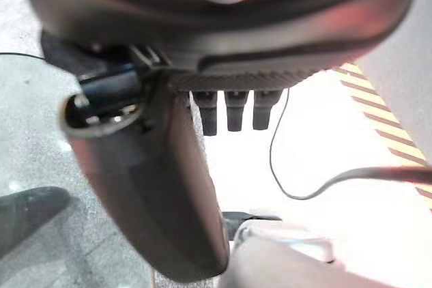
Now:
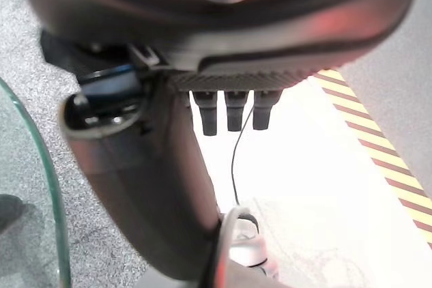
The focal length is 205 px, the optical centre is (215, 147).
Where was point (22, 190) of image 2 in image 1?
[69, 183]
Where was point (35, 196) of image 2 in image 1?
[79, 189]
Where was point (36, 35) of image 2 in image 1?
hidden
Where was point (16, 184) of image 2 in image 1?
[63, 178]
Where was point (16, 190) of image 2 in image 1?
[62, 183]
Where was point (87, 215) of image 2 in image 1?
hidden
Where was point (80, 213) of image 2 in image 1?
hidden
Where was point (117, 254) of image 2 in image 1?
hidden
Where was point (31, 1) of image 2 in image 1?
on the gripper
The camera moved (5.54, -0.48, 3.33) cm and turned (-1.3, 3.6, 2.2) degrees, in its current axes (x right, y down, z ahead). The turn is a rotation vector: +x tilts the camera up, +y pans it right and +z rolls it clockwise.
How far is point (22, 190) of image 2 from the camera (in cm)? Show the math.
Match in image 1: (69, 183)
Lens distortion: small
Corrected for the turn = (69, 183) rotated by (1.3, -3.6, -2.2) degrees = (51, 186)
Shift in x = 51 - 22 = 29 px
Pixels from centre = 51 - 215 = -164 px
Depth = (focal length × move right - pixels from centre × move ahead) / shift = (205 × 5.54 - (-164) × 3.33) / 29 = (1135.7 - (-546.12)) / 29 = 1681.82 / 29 = 58.0 cm
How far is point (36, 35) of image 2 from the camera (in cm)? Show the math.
Match in image 1: hidden, so can't triangulate
Depth ≈ 62.9 cm
